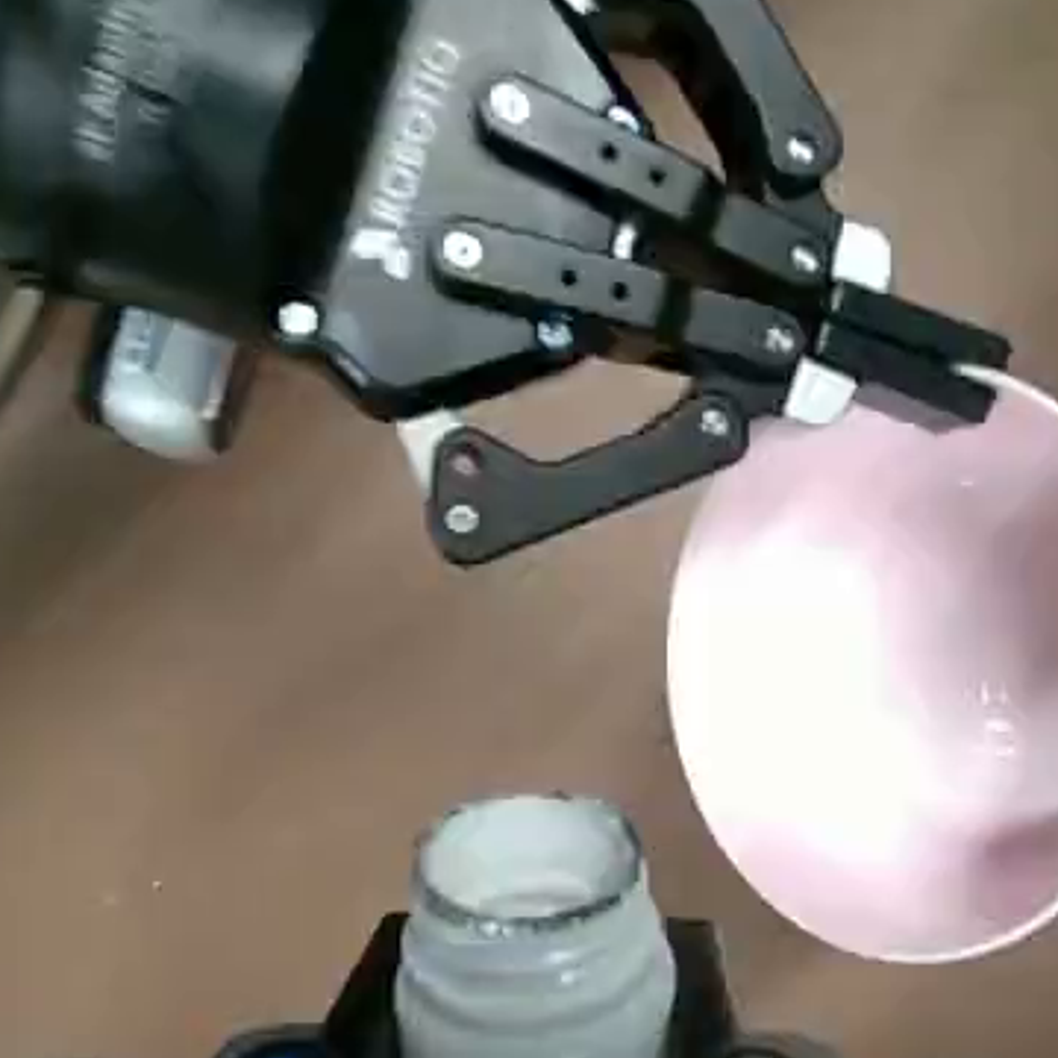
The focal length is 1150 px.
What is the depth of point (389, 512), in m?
0.537
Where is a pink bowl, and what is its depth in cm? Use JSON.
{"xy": [938, 639], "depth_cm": 28.6}
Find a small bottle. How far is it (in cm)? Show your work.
Pixel: (533, 997)
Edge pixels: (404, 1044), (662, 1044)
Size in the image = 662 − 404 = 258 px
Actual size ≈ 2.8 cm
Depth = focal length × actual size ÷ size in the image = 1150 × 2.8 ÷ 258 = 12.5 cm
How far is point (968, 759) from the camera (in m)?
0.282
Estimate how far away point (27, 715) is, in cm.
57.6
